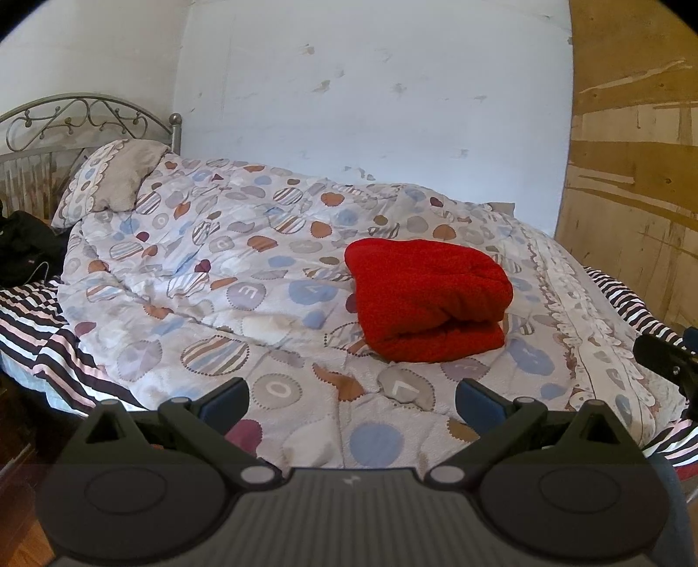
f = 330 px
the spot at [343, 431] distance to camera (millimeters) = 272
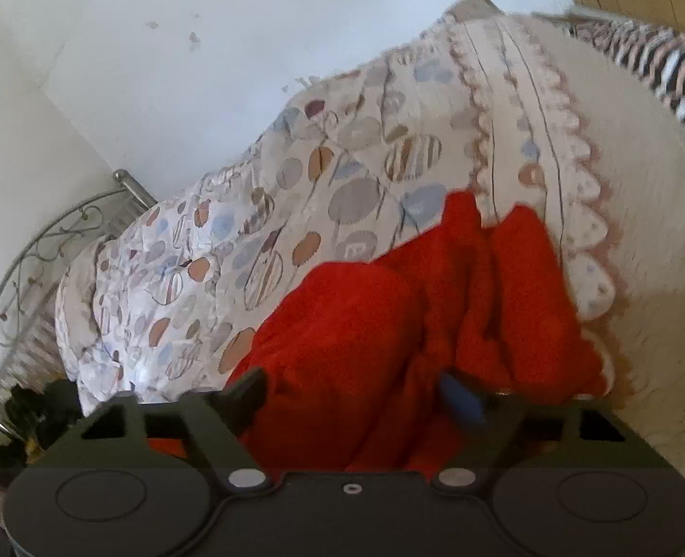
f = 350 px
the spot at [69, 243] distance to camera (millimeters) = 1361
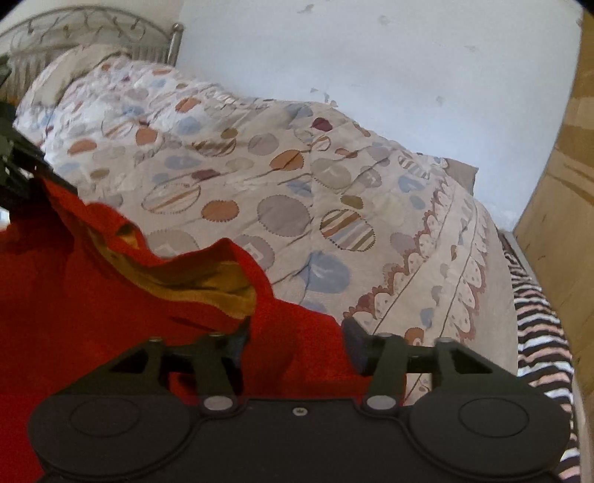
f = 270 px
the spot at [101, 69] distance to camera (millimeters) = 591
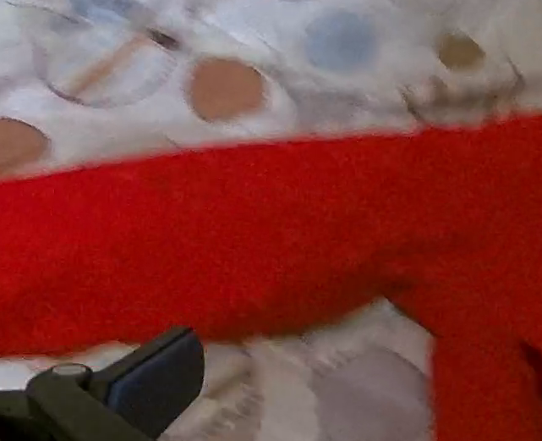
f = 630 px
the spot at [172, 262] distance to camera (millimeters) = 253
